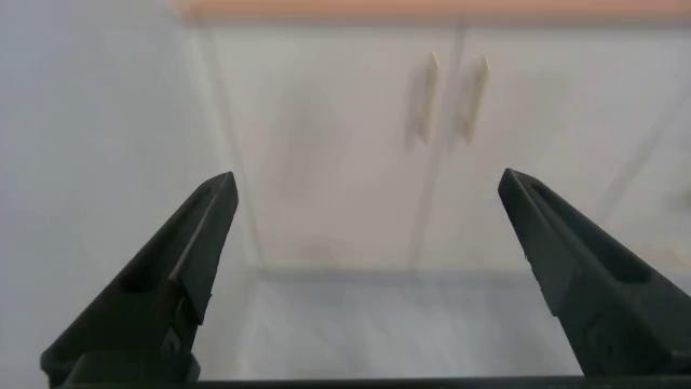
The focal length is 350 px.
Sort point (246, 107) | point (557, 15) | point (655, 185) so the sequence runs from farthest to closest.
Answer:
1. point (655, 185)
2. point (246, 107)
3. point (557, 15)

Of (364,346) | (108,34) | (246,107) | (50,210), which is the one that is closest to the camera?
(50,210)

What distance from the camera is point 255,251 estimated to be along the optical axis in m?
0.937

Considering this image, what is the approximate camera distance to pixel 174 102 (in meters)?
0.569

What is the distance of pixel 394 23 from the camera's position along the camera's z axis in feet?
1.787

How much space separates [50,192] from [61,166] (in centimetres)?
3.1

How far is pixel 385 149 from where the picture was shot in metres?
0.711

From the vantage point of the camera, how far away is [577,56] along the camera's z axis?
1.877 feet

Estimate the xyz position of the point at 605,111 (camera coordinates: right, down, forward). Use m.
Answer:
(0.485, -0.159, 0.641)

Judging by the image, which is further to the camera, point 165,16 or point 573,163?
point 573,163

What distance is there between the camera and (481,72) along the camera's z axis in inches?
23.46

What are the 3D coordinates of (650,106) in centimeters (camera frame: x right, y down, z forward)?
(56.3, -16.7, 63.3)

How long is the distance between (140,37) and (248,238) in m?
0.531

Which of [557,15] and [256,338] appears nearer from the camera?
[557,15]

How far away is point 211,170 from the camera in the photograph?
0.706 meters

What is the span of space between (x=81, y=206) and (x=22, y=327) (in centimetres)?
13.4

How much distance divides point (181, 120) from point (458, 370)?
86.7cm

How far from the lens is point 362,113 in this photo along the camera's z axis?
2.153ft

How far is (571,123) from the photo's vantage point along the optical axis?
0.660 meters

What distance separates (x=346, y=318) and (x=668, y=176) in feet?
2.734

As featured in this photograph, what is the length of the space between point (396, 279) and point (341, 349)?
274 millimetres

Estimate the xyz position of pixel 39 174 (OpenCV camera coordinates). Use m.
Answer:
(-0.314, -0.024, 0.362)

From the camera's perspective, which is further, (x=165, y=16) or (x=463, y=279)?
(x=463, y=279)
